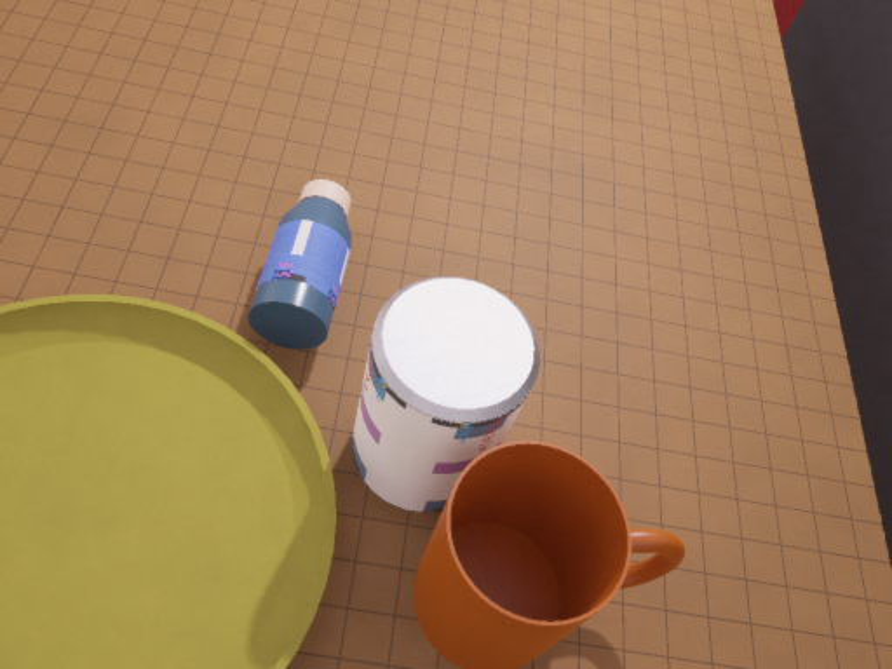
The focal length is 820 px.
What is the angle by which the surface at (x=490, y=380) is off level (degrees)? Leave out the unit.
0

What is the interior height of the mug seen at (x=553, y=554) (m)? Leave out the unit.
0.090

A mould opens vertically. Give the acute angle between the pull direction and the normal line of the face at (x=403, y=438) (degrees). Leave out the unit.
90

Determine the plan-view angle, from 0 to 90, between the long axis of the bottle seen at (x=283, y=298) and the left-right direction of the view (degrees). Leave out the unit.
82

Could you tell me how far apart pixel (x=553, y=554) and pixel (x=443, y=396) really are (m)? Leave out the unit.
0.122

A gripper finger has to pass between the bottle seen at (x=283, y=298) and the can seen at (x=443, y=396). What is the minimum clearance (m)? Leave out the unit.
0.040

